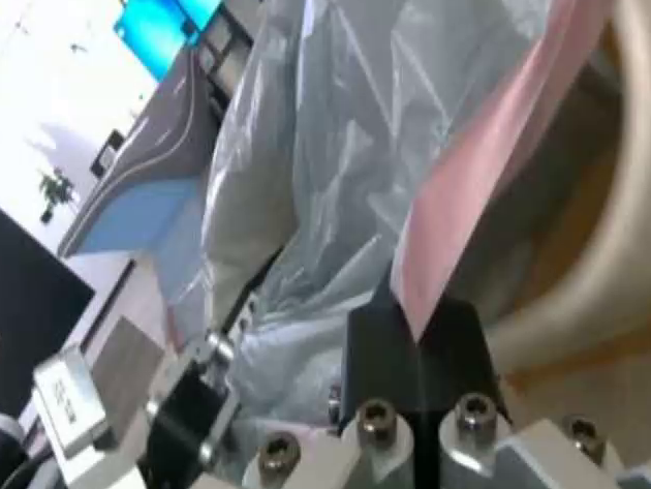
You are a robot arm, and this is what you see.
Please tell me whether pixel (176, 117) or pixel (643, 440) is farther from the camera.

pixel (176, 117)

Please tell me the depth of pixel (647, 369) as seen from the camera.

538 millimetres

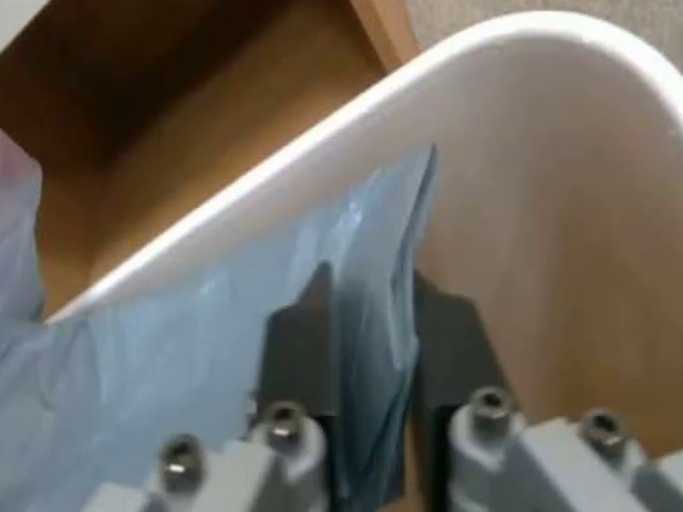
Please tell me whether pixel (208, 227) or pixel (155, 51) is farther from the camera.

pixel (155, 51)

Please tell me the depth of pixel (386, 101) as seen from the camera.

200 millimetres

